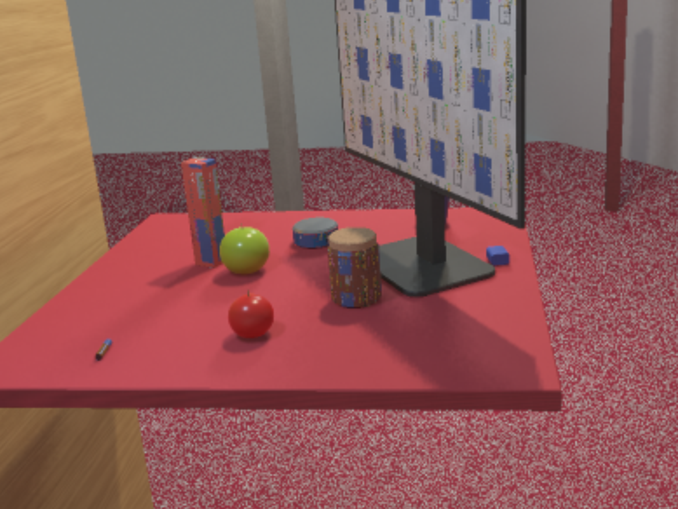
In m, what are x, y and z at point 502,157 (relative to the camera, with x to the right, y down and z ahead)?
(0.220, -0.130, 1.032)

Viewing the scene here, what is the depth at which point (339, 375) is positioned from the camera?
100.9 cm

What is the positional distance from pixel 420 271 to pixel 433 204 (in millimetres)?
111

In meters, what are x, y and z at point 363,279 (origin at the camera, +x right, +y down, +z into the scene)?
(0.037, 0.037, 1.168)

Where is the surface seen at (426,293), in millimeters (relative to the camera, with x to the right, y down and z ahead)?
(135, 60, 1207)

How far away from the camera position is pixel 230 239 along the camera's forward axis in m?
1.315

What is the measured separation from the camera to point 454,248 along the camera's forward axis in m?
1.361

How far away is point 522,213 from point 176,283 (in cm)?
61.0

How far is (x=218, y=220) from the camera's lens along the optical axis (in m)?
1.377

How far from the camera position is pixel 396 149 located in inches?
51.47

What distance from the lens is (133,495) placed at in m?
1.905

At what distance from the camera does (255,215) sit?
64.98 inches

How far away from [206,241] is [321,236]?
205 mm

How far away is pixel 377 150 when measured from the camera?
1376mm

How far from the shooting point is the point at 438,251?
4.249 feet
